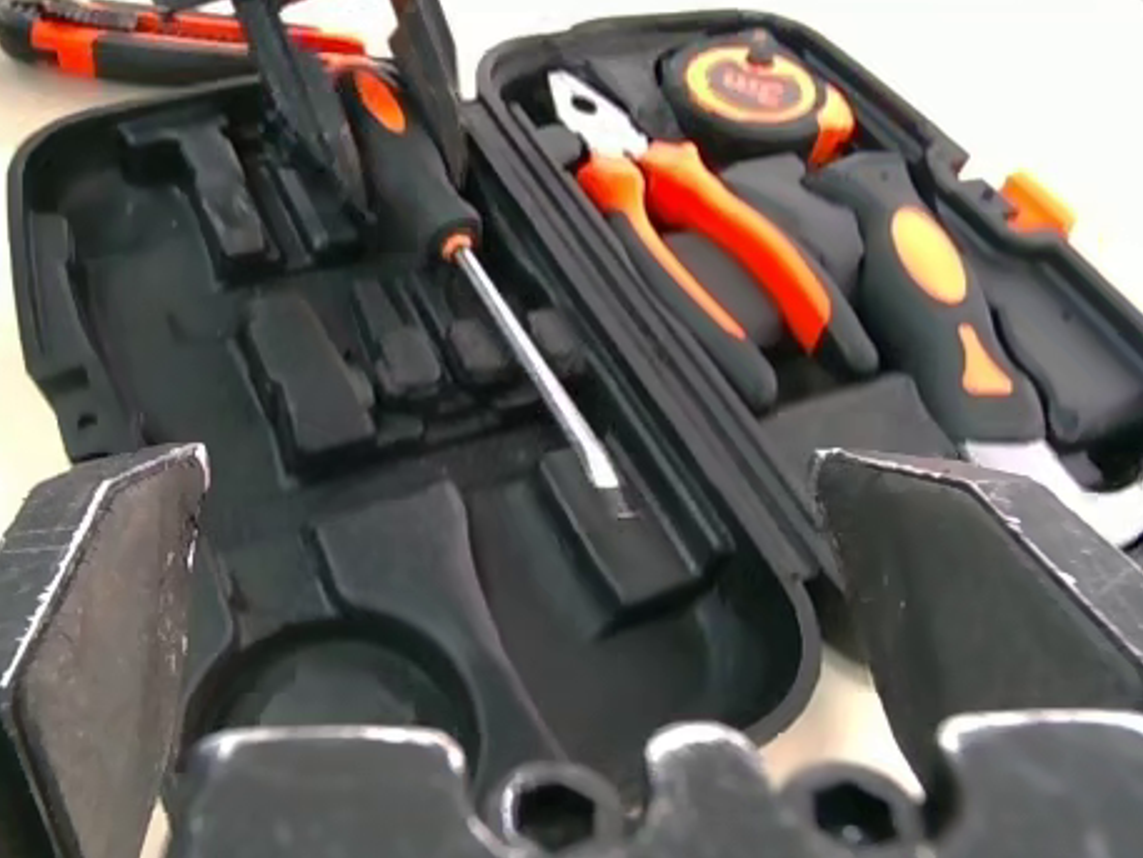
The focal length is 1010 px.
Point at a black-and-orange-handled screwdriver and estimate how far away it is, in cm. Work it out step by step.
Position in the image: (744, 96)
Edges: (666, 97), (844, 97)
Size in the image = 844 − 666 = 178 px
Real size ≈ 6.1 cm
Distance = focal length × real size / size in the image = 1010 × 6.1 / 178 = 34.6 cm
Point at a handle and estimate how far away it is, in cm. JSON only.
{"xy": [921, 301], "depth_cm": 27.9}
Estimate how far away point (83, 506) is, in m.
0.074
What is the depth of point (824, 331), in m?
0.276
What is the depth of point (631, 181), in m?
0.300
